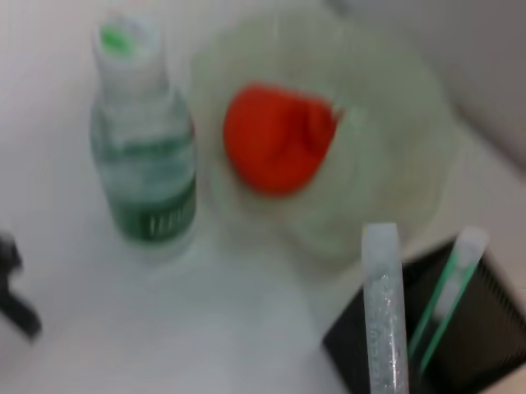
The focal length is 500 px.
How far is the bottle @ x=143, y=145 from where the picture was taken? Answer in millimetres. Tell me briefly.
The distance from the camera to the bottle @ x=143, y=145 is 266 mm.

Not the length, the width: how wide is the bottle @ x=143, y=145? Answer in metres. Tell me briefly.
For the bottle @ x=143, y=145, the width is 0.054 m.

